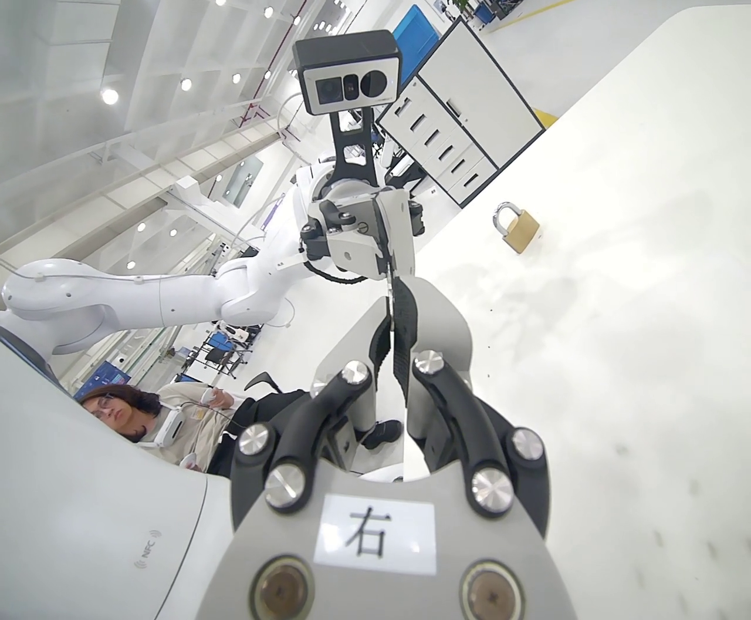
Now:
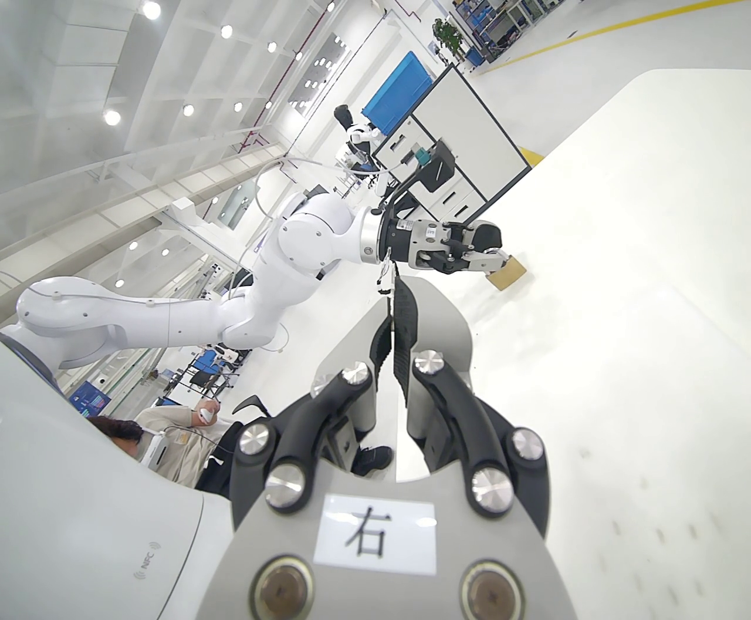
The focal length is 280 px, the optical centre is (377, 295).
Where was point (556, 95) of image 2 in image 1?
[574, 52]
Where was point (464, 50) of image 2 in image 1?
[473, 7]
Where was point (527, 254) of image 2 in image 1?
[549, 218]
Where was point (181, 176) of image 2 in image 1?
[183, 154]
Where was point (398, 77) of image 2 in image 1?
[402, 34]
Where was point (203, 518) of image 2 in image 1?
[207, 502]
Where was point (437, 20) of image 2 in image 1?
out of view
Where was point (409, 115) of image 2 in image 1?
[415, 75]
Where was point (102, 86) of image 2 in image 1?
[97, 64]
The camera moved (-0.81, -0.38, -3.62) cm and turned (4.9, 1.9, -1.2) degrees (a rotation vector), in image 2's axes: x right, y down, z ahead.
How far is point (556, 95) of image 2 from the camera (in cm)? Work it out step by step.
Match in image 1: (574, 52)
Lens distortion: too large to triangulate
Estimated depth ≈ 242.4 cm
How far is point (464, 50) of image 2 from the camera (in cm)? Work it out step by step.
Match in image 1: (473, 7)
Lens distortion: too large to triangulate
Estimated depth ≈ 504.8 cm
